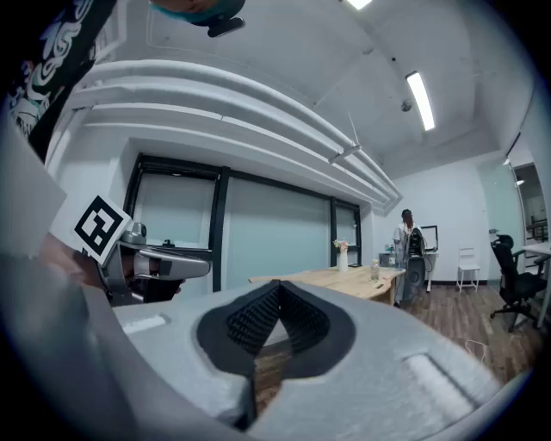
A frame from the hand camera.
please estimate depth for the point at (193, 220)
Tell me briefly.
Roughly 1.20 meters.

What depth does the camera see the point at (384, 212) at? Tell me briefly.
About 3.01 meters from the camera.

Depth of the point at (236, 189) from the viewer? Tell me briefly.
It's about 1.47 meters away.

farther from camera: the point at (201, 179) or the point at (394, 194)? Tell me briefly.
The point at (394, 194) is the more distant one.

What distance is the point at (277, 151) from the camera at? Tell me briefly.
1.36 meters or so.

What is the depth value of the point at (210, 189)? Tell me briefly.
Estimated at 1.32 meters.

